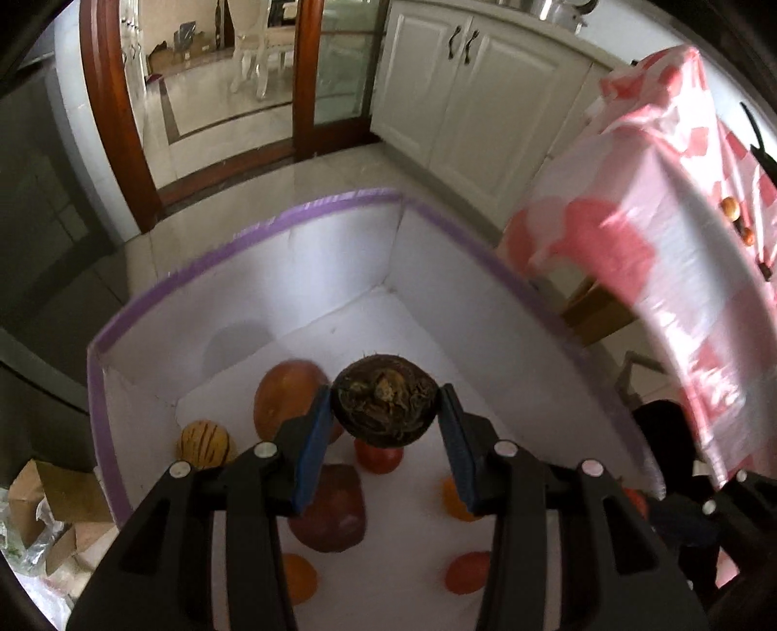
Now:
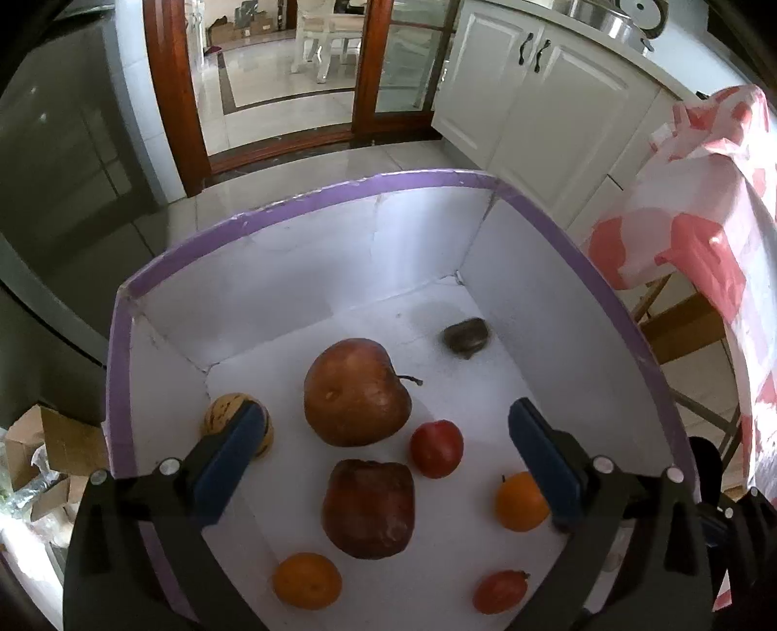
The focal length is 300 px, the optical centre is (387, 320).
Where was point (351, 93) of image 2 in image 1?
[290, 108]
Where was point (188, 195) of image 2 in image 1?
[142, 232]
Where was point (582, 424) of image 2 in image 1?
[523, 408]
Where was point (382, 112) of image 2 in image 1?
[322, 123]
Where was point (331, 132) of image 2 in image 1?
[275, 149]
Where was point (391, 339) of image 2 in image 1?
[327, 354]
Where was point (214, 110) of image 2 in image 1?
[159, 142]
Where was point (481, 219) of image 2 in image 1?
[395, 231]
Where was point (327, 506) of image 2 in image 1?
hidden
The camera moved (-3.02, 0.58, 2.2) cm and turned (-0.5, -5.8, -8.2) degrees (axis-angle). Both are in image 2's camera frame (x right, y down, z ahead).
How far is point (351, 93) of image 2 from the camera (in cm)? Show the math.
Match in image 1: (290, 108)
Lens distortion: too large to triangulate
Depth by eye ≈ 146.0 cm
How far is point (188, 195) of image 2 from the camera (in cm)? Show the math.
Match in image 1: (142, 232)
Lens distortion: too large to triangulate
Depth by eye ≈ 91.9 cm
